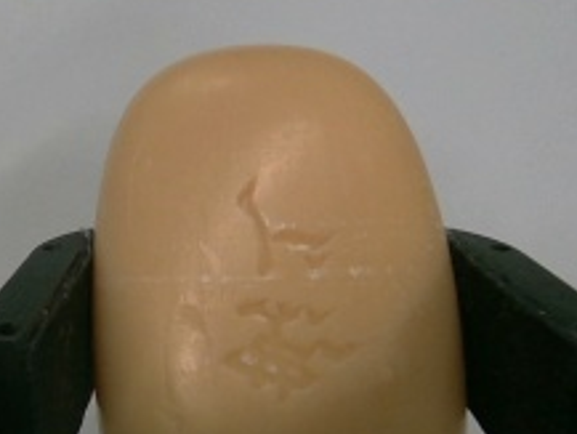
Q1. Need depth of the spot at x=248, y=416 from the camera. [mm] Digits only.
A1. 70

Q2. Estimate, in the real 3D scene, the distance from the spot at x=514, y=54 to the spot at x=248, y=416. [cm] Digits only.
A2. 17.3

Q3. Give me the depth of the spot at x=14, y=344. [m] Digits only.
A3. 0.061

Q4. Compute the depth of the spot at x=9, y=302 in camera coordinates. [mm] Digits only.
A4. 70

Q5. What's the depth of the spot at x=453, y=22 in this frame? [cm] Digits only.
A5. 20.6

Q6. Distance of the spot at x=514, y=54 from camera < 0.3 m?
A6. yes

